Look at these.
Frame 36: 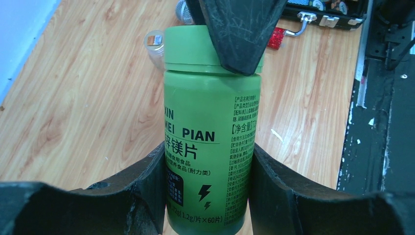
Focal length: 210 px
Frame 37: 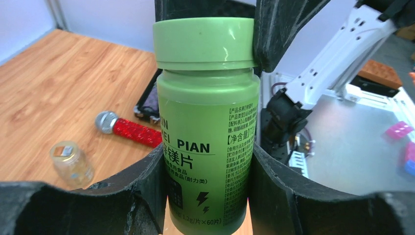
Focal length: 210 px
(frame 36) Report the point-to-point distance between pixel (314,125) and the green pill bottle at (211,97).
Approx. 13.6 inches.

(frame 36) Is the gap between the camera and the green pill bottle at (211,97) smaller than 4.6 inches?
Yes.

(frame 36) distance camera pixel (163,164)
Approx. 4.4 inches.

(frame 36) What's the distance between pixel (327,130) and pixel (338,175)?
Approx. 3.1 inches.

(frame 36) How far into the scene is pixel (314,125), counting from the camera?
Approx. 14.9 inches.

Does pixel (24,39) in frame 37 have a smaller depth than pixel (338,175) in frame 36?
No.

